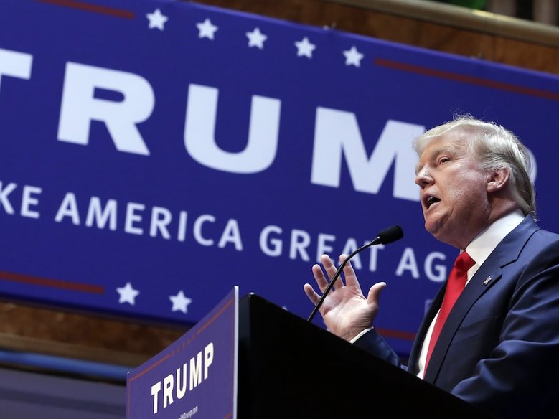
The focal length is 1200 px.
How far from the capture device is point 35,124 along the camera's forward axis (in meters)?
3.97

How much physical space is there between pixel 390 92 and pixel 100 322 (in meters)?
1.35

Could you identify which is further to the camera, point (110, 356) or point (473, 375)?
point (110, 356)

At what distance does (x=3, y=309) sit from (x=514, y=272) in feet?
8.16

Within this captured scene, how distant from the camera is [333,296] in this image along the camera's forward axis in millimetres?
2400

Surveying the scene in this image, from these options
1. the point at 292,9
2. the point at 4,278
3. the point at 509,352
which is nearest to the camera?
the point at 509,352

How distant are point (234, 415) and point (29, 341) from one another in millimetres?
2649

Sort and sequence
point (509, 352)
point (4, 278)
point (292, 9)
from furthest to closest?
1. point (292, 9)
2. point (4, 278)
3. point (509, 352)

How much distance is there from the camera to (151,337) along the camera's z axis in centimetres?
436

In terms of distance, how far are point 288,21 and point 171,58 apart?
0.46m

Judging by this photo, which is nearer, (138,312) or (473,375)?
(473,375)

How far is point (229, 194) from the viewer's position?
13.4 feet

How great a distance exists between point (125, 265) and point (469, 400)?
2.08 m

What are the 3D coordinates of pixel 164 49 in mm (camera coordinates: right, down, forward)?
(-402, -561, 4184)

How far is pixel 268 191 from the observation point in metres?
4.11

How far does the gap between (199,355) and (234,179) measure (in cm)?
232

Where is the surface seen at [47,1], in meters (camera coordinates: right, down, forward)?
(-0.79, -0.71, 4.10)

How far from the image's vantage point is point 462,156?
8.66 feet

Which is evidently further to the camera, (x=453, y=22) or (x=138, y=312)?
(x=453, y=22)

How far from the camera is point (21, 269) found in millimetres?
3796

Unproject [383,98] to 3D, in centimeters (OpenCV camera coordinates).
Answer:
(38, -40, 432)

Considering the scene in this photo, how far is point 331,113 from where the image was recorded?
4265 millimetres

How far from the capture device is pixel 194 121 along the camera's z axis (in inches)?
163
